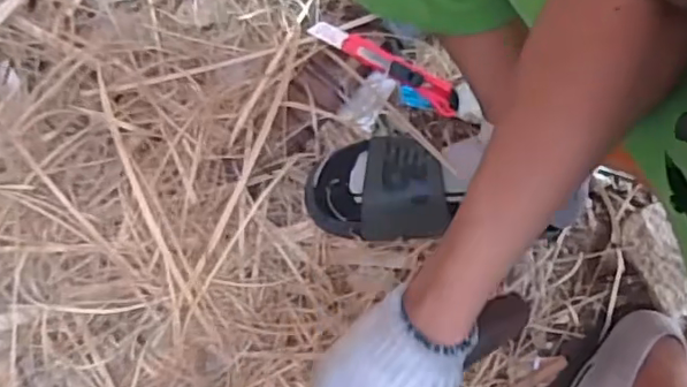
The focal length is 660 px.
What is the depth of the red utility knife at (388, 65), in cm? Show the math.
Opposite edges: (308, 31), (463, 118)
True span across the view: about 19.3 cm
Apparent span = sqrt((463 - 308)^2 + (118 - 31)^2) = 178 px
Distance from the camera = focal length * true span / apparent span = 660 * 19.3 / 178 = 71.6 cm
